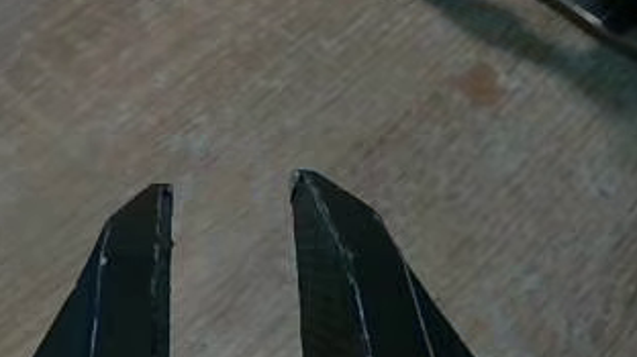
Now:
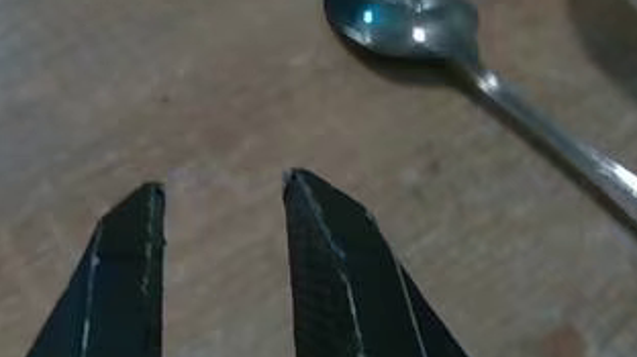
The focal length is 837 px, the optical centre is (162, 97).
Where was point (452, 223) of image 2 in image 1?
[379, 4]
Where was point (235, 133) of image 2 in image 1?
out of view
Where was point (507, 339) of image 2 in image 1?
[436, 81]
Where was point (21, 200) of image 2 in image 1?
[7, 49]
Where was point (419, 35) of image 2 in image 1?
out of view
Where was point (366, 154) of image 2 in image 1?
out of view
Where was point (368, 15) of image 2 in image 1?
out of view
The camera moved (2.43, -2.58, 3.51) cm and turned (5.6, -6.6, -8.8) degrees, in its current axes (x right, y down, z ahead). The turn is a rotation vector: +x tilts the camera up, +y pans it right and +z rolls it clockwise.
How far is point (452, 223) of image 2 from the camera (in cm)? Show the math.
Match in image 1: (379, 4)
Lens distortion: small
Without the rotation = (379, 4) rotated by (-5.6, 6.6, 8.8) degrees = (490, 127)
Shift in y = 127 - 223 = -96 px
Pixels from centre = 127 - 97 = 30 px
Depth = (focal length × move down - pixels from centre × move ahead) / shift = (837 × (-2.58) - 30 × 3.51) / (-96) = (-2159.46 - 105.3) / (-96) = -2264.76 / (-96) = 23.6 cm
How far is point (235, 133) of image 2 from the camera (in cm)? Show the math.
Match in image 1: out of view, so can't triangulate
Depth ≈ 26.6 cm
